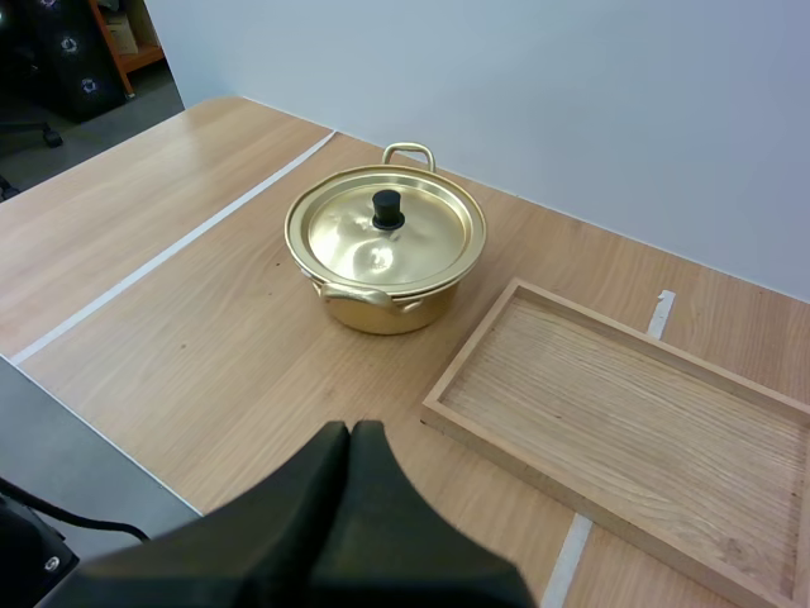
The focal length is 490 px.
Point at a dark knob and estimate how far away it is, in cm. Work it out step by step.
Location: (389, 218)
Edges: (388, 190), (388, 229)
Size in pixels = 229 - 190 = 39 px
Actual size: about 3.2 cm
Depth = focal length * actual size / size in pixels = 490 * 3.2 / 39 = 40.2 cm
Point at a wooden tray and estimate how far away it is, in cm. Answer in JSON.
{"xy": [681, 455], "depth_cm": 35.2}
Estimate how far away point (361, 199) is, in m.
0.442
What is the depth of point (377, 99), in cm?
58.9
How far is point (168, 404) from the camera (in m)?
0.382
